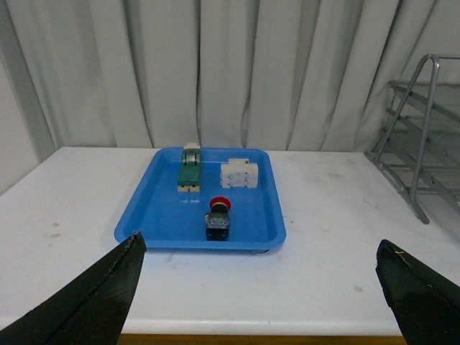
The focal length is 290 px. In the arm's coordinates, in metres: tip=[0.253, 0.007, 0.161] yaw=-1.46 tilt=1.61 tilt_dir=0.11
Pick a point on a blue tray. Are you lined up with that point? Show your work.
Blue tray: pixel (168, 215)
Where the gripper would land, going straight down: below the picture
Offset right in the picture ≈ -0.112 m
Offset up in the picture ≈ 0.346 m
Picture right, in the arm's axes = (cos(yaw), sin(yaw)) = (cos(-1.46), sin(-1.46)) = (0.111, -0.994)
Picture up, in the arm's axes = (-sin(yaw), cos(yaw)) = (0.994, 0.111)
Move = offset right · picture right + offset up · picture up = -0.112 · (0.111, -0.994) + 0.346 · (0.994, 0.111) = (0.331, 0.150) m
Goal = tip + move = (0.253, 0.007) + (0.331, 0.150) = (0.584, 0.157) m
Distance to move = √(0.331² + 0.150²) = 0.363 m
Lined up (within 0.02 m)? 0.363 ≥ 0.02, so no
